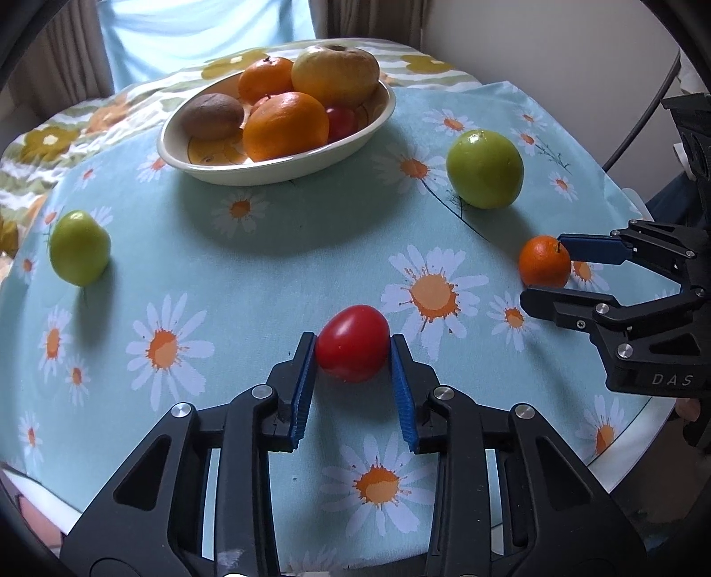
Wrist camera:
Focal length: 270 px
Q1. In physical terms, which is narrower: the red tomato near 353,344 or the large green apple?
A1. red tomato

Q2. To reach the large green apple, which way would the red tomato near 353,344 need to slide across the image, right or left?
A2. right

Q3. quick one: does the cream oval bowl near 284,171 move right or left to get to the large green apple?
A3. right

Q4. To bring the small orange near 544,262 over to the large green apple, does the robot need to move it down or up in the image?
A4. up

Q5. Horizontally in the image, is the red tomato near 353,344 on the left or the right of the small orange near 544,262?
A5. left

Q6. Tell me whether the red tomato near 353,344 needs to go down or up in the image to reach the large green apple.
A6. up

